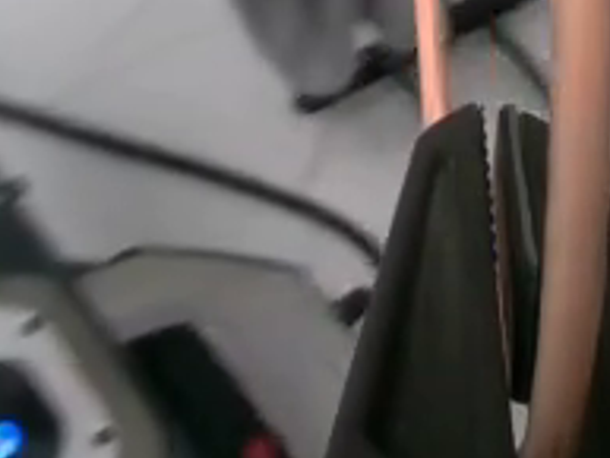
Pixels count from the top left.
Prompt: Is it point 23,311 or point 232,165 that's farther from the camera?
Response: Point 232,165.

Prompt: Distance of point 286,200 from the lens?
Response: 1.24 meters.

Prompt: Please report the distance between the lens and point 140,241.
Response: 1.22 meters.

